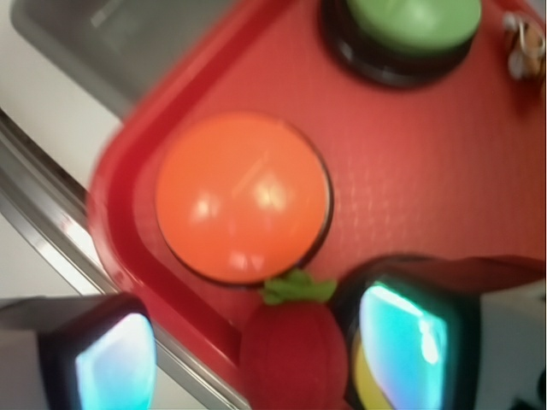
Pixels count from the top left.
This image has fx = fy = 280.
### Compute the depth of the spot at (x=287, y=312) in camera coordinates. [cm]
11.2 cm

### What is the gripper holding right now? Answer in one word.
Nothing

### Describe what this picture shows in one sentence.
Two gripper fingers with glowing blue-green pads are over a red tray holding an orange dome, a green dome, a partly hidden yellow object and a red strawberry-like item with green leaves, with part of a grey tray nearby.

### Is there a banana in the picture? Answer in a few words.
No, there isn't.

